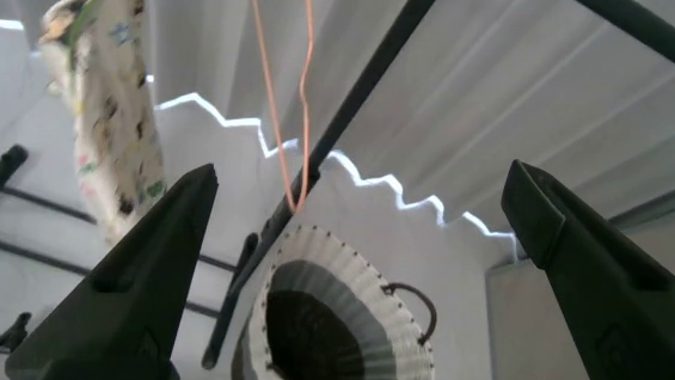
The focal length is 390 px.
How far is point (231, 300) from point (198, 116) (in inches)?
26.78

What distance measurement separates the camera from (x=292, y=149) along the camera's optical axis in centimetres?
150.5

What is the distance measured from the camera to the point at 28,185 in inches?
42.42

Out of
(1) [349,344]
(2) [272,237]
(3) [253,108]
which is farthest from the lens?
(3) [253,108]

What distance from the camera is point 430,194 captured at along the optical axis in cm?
163.3

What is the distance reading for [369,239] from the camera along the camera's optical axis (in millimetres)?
1495

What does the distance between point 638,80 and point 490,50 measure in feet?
1.323

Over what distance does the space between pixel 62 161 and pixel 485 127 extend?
4.368 ft

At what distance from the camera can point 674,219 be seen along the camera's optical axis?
1078 millimetres

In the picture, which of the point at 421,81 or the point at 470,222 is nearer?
the point at 421,81

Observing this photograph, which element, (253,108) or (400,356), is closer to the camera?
(400,356)

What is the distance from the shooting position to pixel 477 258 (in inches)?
64.99

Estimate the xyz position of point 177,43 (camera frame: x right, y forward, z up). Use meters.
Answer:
(-0.496, 1.173, 0.454)

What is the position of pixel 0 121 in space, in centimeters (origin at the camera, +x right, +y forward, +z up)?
(-101.8, 112.9, 20.7)

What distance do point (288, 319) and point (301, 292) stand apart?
90mm

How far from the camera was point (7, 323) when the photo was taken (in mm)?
918

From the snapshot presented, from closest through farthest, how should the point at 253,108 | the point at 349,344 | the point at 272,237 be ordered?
the point at 272,237, the point at 349,344, the point at 253,108

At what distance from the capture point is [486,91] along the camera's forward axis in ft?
3.756

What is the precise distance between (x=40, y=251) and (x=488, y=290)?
1.561 m

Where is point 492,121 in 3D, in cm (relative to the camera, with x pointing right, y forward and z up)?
(49.7, 123.1, 22.1)

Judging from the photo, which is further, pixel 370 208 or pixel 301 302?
pixel 370 208

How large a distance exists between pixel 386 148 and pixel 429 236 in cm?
43.2

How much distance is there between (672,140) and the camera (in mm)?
1145
